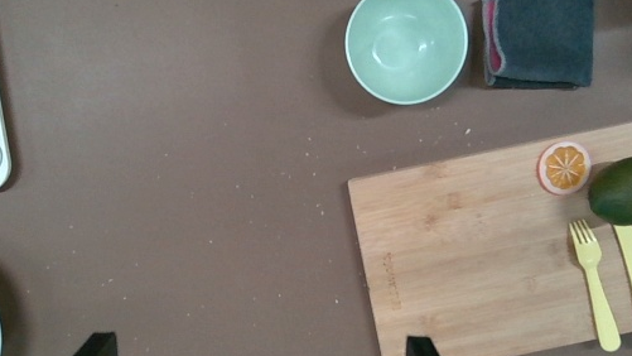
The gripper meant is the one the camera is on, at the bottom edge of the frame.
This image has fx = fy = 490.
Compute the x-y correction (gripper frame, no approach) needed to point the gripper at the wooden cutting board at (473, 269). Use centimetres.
right 21 centimetres, down 9 centimetres
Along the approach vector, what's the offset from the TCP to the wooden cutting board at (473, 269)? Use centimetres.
about 37 centimetres
